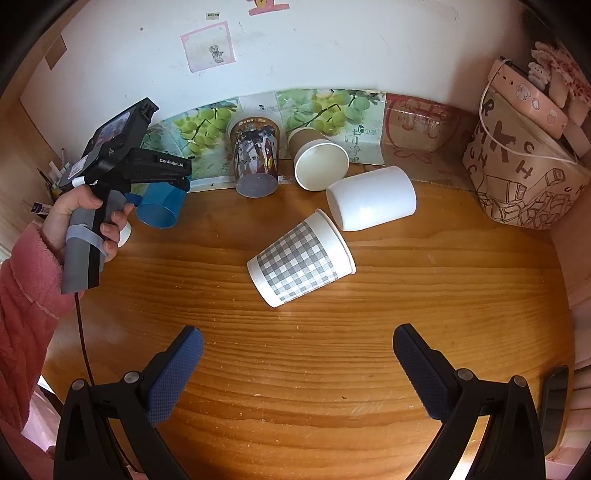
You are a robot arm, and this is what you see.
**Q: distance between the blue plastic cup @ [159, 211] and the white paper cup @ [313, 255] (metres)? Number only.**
0.249

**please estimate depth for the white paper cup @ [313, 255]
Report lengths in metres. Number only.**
0.189

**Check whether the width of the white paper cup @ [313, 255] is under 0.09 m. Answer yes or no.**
Yes.

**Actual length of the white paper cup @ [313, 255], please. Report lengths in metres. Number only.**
0.085

